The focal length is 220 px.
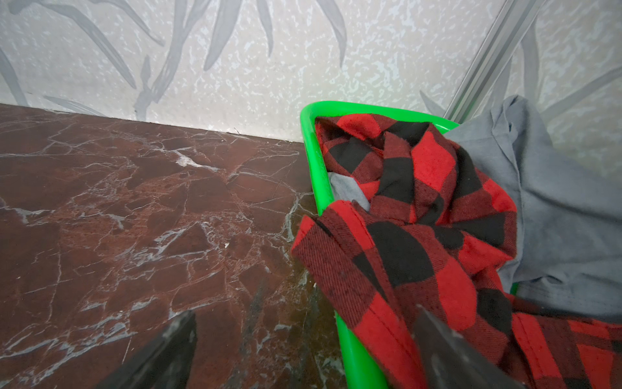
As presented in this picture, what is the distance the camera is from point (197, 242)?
0.234 m

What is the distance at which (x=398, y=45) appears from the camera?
0.372 metres

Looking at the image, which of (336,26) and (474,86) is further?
(474,86)

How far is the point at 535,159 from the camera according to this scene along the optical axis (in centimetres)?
23.6

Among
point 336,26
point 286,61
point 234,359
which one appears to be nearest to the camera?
point 234,359

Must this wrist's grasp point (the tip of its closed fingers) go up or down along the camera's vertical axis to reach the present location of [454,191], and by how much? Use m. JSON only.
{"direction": "up", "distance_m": 0.055}

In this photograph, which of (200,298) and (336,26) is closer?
(200,298)

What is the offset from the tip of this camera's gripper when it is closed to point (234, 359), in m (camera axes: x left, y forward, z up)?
(0.051, 0.072, -0.066)

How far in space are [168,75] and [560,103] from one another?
1.935 ft

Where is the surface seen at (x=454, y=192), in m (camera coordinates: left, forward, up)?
(-0.142, 0.206, 0.003)

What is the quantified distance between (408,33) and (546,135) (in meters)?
0.242

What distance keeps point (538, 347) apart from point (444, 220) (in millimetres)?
101

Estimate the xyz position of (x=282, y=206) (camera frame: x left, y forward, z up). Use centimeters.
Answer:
(2.7, 29.3, -1.3)

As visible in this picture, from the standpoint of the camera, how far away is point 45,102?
40.6 cm

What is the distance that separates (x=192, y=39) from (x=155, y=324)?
0.389 meters

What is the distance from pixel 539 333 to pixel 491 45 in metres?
0.402

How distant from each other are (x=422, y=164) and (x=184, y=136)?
36.9 centimetres

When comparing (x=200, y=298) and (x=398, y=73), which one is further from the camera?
(x=398, y=73)

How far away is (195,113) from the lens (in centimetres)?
42.9

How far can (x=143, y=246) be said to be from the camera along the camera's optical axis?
0.728 feet

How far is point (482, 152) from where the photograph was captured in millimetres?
260

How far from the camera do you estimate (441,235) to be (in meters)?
0.170

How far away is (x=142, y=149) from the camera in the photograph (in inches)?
13.29

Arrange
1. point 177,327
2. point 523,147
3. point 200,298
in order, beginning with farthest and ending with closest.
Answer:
point 523,147 → point 200,298 → point 177,327

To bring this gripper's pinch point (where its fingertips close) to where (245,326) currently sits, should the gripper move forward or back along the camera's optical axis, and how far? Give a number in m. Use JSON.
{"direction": "forward", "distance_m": 0.089}

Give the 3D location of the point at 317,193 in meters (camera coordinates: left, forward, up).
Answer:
(-0.011, 0.171, 0.002)

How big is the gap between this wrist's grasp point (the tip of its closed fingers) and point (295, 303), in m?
0.118
